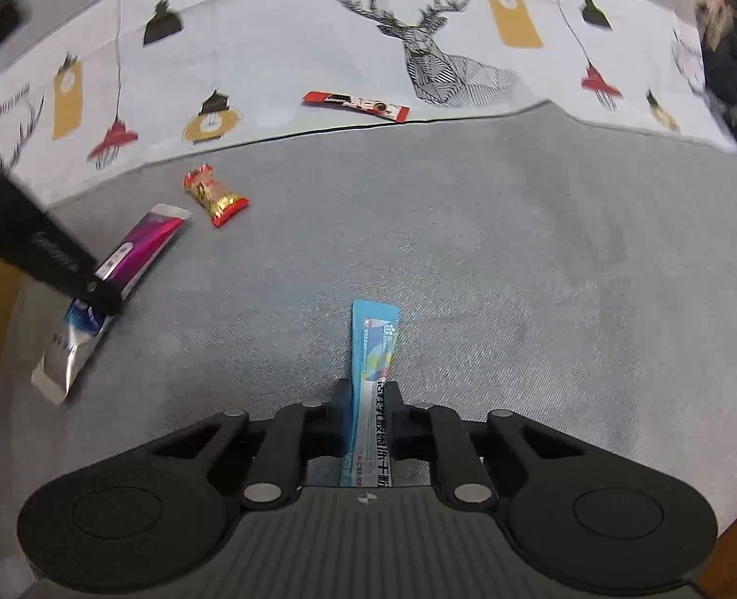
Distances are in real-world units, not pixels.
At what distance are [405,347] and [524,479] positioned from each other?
11.4cm

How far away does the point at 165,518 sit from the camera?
0.143 ft

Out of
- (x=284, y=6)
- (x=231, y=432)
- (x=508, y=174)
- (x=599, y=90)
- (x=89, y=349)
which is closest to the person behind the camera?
(x=231, y=432)

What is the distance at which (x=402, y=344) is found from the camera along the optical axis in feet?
0.567

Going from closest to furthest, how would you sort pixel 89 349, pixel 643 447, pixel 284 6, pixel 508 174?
pixel 643 447
pixel 89 349
pixel 508 174
pixel 284 6

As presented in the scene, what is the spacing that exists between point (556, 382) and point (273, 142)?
27.9 centimetres

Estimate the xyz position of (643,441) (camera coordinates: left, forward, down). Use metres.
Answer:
(-0.142, 0.133, 0.072)

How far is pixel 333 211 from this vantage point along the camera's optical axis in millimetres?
229

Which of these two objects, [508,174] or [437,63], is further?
[437,63]

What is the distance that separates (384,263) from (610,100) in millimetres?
407

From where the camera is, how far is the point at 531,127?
29.2cm

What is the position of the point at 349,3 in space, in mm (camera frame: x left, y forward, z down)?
(21, 301, -336)

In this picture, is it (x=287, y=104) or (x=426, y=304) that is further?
(x=287, y=104)

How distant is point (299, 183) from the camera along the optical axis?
24.8cm

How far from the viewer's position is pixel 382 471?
0.357ft

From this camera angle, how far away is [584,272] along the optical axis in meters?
0.193

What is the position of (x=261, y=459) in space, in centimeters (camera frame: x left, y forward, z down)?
(2.2, 6.6, 3.3)

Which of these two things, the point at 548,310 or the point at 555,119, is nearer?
the point at 548,310

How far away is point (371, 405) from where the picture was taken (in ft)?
0.407

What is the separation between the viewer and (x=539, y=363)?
163mm

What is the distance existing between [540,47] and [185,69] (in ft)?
1.416

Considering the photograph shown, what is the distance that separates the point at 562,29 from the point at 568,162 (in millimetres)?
286

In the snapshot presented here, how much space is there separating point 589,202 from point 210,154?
0.321 metres
